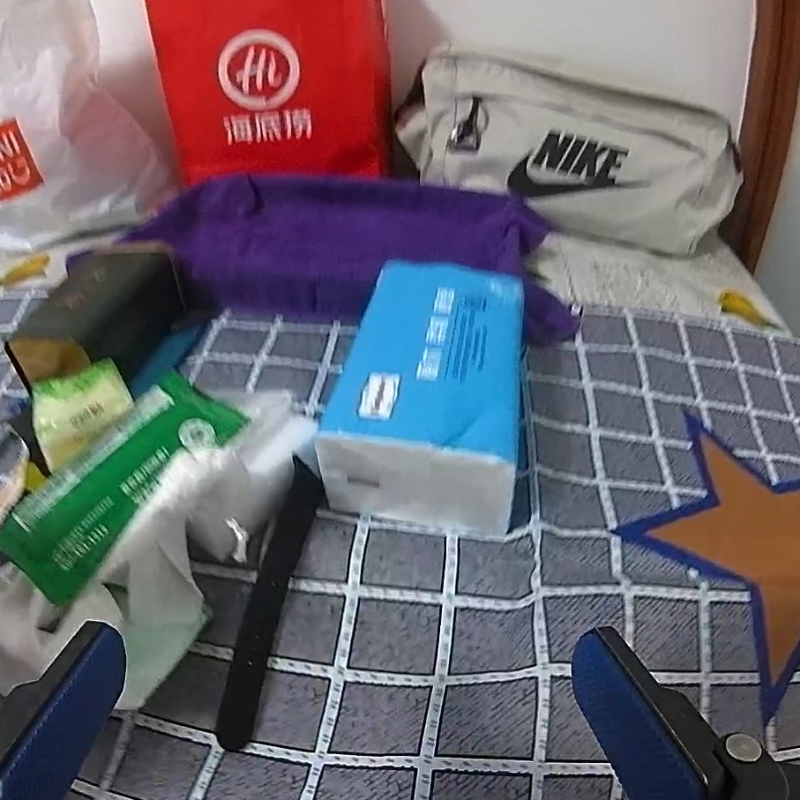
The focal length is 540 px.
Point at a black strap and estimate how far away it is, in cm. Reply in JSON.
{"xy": [235, 723], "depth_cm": 20.3}
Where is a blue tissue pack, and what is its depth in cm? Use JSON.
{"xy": [416, 441], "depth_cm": 22.4}
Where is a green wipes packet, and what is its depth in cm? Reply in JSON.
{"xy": [63, 528], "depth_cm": 21.3}
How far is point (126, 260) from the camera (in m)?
0.348
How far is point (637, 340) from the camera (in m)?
0.338
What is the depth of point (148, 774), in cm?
18.8
